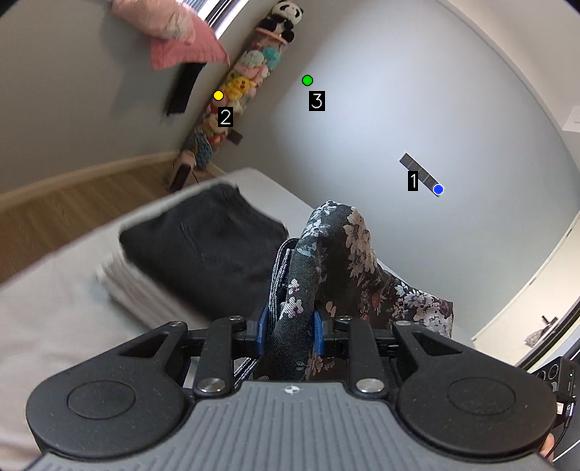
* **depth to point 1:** 1.9 m
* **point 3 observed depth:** 1.8 m
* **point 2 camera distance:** 1.7 m
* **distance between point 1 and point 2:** 1.8 m
